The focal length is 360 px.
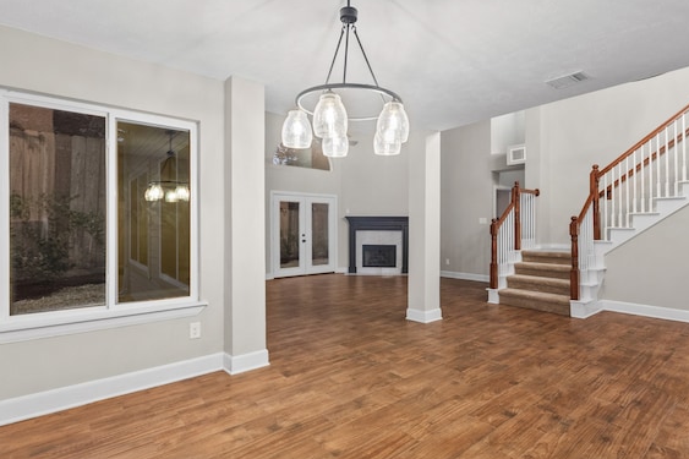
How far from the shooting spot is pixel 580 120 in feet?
20.6

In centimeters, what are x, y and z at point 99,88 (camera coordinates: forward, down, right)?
(264, -99, -172)

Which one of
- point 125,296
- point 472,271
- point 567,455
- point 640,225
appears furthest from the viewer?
point 472,271

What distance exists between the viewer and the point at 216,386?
2.80m

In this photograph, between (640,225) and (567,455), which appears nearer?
(567,455)

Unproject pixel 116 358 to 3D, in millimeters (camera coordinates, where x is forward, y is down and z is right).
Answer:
(2682, 934, -1644)

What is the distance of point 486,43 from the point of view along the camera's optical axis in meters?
2.38

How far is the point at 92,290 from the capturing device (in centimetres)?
268

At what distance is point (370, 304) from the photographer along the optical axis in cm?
568

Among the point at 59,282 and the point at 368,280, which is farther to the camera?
the point at 368,280

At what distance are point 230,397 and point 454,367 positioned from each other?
6.00ft

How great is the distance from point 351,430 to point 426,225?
9.58ft

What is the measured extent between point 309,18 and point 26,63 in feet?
6.01

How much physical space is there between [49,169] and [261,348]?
203 centimetres

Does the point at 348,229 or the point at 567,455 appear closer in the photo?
the point at 567,455

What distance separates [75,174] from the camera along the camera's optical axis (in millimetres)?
2627

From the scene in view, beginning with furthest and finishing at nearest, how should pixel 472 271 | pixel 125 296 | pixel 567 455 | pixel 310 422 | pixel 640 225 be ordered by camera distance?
pixel 472 271
pixel 640 225
pixel 125 296
pixel 310 422
pixel 567 455

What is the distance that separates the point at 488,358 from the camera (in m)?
3.27

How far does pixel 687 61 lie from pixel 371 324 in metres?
3.80

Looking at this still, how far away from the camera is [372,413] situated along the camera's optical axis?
2.33 metres

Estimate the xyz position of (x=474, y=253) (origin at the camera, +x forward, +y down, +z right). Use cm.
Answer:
(792, 55, 292)

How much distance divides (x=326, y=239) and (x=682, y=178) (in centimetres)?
704

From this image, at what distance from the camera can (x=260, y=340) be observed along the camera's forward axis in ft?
10.4
